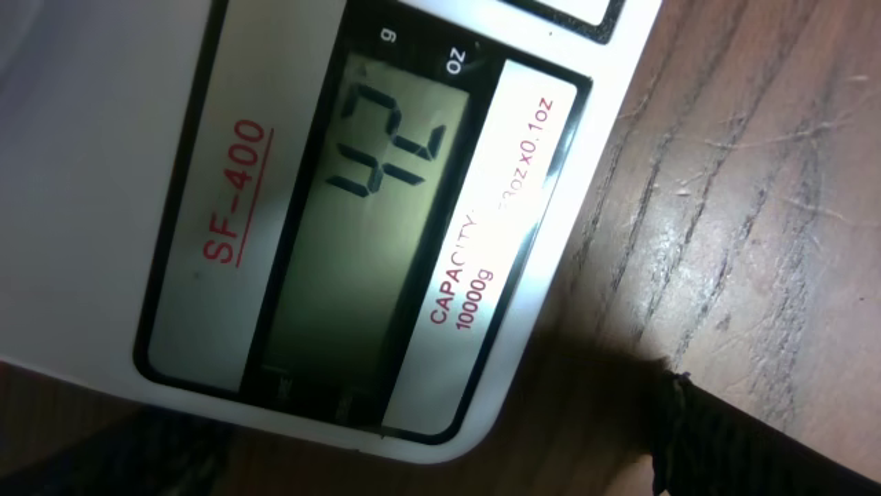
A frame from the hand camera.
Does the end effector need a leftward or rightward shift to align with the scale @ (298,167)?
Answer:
left
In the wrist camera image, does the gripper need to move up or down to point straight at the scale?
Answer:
up
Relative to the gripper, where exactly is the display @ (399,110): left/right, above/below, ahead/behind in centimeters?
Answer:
left by 1; up by 6; forward by 0
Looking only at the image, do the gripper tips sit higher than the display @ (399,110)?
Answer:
no
